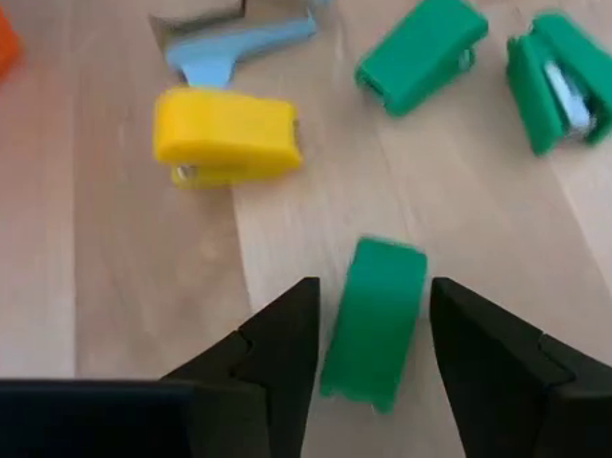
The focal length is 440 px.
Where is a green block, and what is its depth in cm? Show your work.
Location: (381, 297)
Endpoints: (355, 400), (396, 244)
Apparent span = sqrt((396 - 355)**2 + (400 - 244)**2) = 161 px
Real span ~ 3.8 cm
Depth = focal length * real span / apparent span = 440 * 3.8 / 161 = 10.4 cm
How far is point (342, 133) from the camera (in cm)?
13.4
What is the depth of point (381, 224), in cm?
12.3
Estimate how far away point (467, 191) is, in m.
0.126
